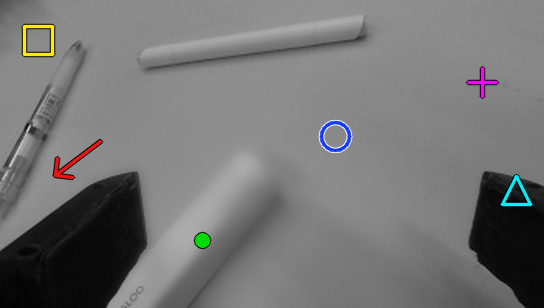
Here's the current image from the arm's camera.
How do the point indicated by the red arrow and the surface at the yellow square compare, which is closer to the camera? the point indicated by the red arrow
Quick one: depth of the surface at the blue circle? 15.6 cm
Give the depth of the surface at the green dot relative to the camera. 12.2 cm
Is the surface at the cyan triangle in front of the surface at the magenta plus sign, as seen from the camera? yes
